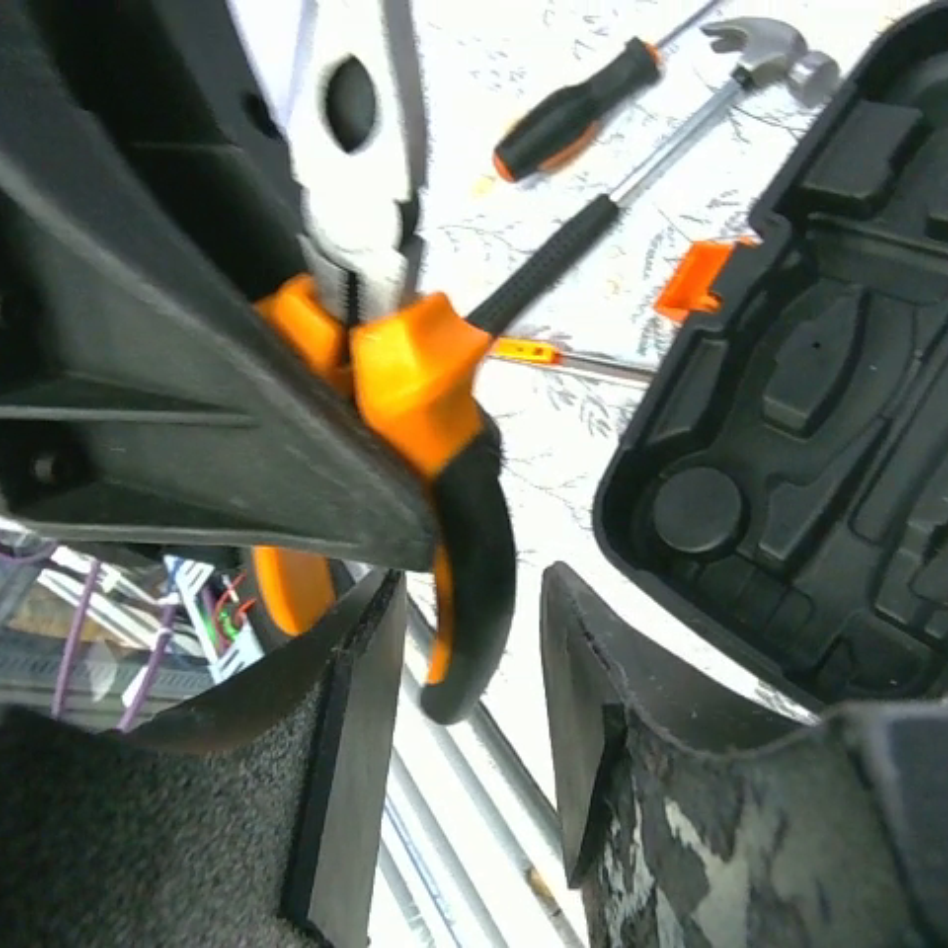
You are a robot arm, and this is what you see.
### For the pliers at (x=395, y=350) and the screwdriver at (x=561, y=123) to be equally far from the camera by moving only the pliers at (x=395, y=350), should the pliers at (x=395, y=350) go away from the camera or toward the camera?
away from the camera

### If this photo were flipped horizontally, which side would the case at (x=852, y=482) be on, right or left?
left

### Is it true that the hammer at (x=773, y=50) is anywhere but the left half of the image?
yes

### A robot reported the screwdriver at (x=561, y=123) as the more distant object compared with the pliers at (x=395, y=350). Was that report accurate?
yes

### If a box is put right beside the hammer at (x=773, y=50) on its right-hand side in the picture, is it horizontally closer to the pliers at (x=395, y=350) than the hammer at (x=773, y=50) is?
no

